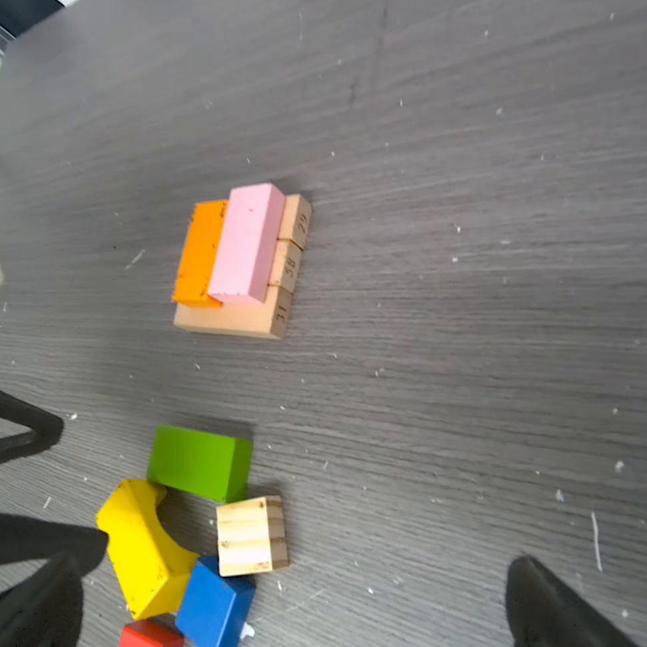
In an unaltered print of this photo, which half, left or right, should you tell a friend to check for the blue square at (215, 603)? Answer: left
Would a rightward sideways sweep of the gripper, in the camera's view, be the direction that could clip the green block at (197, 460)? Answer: no
